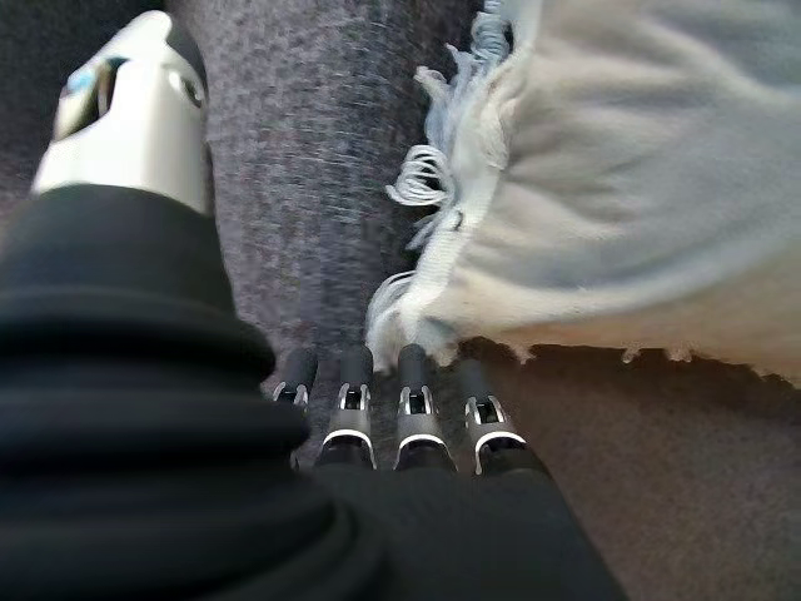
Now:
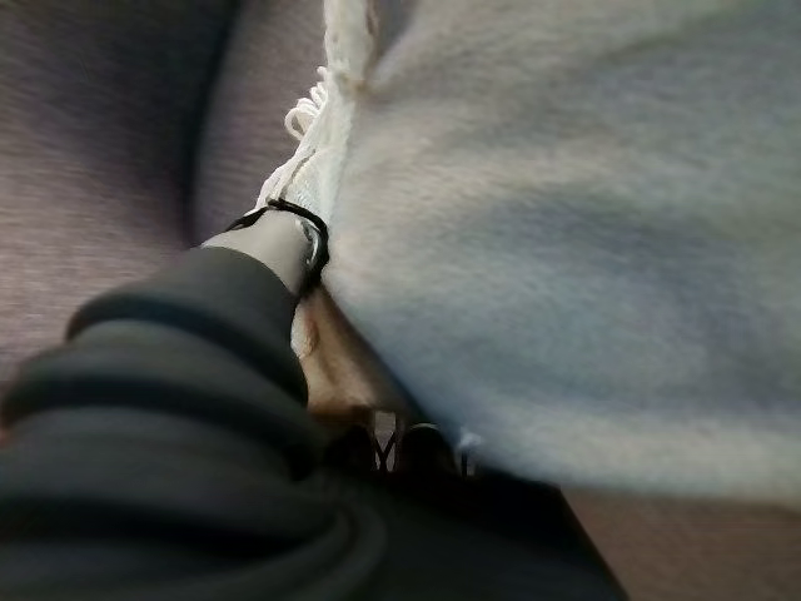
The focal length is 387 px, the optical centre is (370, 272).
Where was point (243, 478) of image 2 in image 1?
on the gripper
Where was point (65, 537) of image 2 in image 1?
on the gripper
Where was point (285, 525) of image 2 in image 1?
on the gripper
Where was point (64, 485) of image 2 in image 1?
on the gripper
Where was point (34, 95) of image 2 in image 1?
out of view
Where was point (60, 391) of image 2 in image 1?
on the gripper
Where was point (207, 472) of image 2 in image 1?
on the gripper
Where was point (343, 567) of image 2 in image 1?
on the gripper
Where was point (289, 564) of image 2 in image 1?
on the gripper
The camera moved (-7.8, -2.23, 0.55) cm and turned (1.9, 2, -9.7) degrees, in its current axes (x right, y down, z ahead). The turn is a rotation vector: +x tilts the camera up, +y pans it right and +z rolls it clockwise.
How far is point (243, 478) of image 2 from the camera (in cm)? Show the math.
Same point in image 1: it moves with the camera, so can't triangulate
Estimated depth ≈ 4.5 cm
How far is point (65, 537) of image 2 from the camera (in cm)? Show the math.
Same point in image 1: it moves with the camera, so can't triangulate
Estimated depth ≈ 3.7 cm
